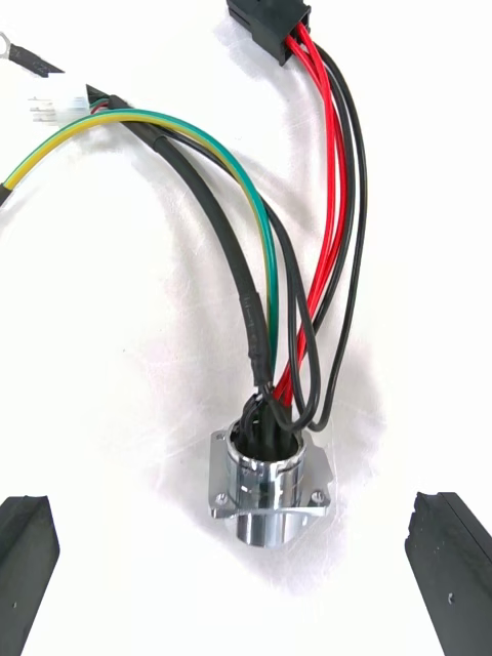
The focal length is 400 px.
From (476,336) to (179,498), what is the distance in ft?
0.37

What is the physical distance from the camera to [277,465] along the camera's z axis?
0.351 feet

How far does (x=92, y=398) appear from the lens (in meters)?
0.14

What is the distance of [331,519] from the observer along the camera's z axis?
13.4cm

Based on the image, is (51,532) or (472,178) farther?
(472,178)

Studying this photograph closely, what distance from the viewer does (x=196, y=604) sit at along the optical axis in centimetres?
14.0

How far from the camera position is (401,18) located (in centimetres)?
13.2

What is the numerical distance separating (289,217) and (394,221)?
0.03 m

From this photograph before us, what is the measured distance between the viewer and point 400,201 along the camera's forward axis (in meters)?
0.13

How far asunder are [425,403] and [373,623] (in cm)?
7.6

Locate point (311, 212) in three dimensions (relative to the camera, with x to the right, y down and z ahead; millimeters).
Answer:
(23, -38, 136)

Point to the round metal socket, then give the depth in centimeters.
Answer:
[270, 482], 10.8 centimeters

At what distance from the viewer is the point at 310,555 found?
0.14m

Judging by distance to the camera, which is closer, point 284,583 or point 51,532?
point 51,532

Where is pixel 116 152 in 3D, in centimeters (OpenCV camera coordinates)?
(-4.6, -6.3, 14.4)

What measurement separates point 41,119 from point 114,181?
0.04 metres

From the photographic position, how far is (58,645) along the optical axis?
0.479 feet
